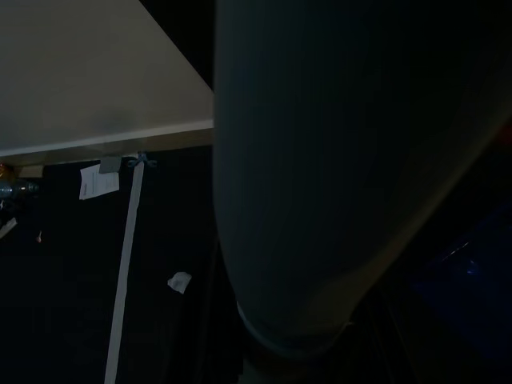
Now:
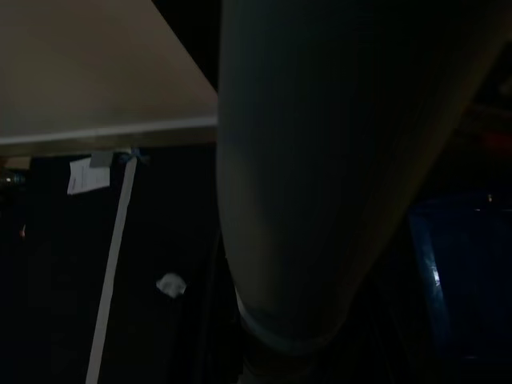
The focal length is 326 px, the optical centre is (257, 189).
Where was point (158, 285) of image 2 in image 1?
[169, 283]
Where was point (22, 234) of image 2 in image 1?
[39, 240]
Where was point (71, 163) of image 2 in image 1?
[82, 170]
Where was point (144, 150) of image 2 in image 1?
[150, 154]
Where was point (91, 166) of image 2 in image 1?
[101, 171]
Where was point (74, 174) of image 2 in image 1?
[85, 180]
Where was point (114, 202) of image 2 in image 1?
[124, 205]
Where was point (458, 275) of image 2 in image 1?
[458, 262]
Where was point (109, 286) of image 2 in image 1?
[123, 285]
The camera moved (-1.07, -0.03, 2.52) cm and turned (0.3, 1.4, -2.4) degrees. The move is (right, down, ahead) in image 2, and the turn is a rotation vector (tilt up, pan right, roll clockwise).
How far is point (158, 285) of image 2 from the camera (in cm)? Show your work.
In image 1: (169, 283)
Lens distortion: small
With the camera's turn undone = (169, 283) rotated by (-0.3, -1.4, 2.4) degrees = (156, 282)
Disparity in y = 282 - 285 = -3 px, too small to triangulate
Depth by eye ≈ 72.5 cm
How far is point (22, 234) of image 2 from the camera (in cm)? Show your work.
In image 1: (39, 240)
Lens distortion: small
With the camera's turn undone = (39, 240) rotated by (-0.3, -1.4, 2.4) degrees = (25, 233)
Disparity in x = 25 - 22 = 3 px, too small to triangulate
Depth by eye ≈ 90.6 cm
